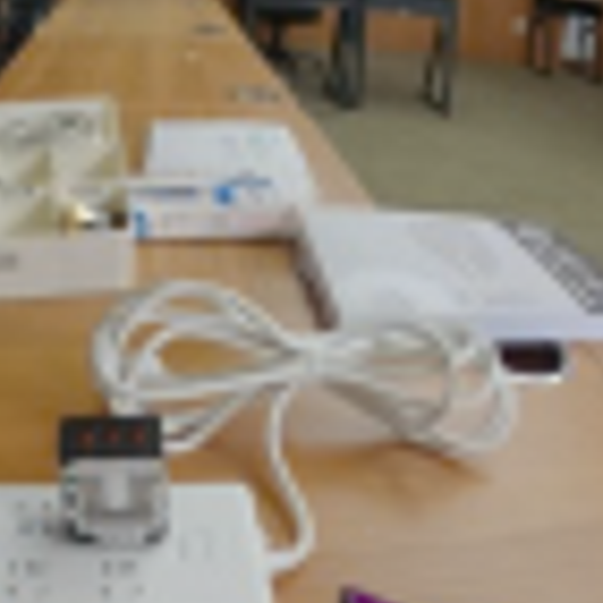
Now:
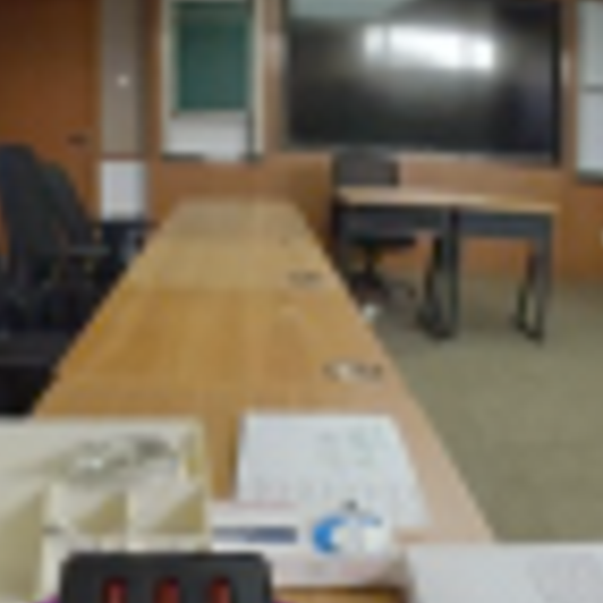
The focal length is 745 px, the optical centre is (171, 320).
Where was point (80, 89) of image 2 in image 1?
out of view
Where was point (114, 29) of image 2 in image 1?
out of view
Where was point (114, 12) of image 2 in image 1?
out of view
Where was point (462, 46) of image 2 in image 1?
out of view
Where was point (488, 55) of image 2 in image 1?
out of view
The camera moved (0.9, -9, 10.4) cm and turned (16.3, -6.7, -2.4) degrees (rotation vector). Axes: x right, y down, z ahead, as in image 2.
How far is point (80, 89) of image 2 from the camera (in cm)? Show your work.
In image 1: out of view, so can't triangulate
Depth by eye ≈ 555.7 cm
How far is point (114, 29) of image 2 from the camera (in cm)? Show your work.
In image 1: out of view, so can't triangulate
Depth by eye ≈ 542.3 cm
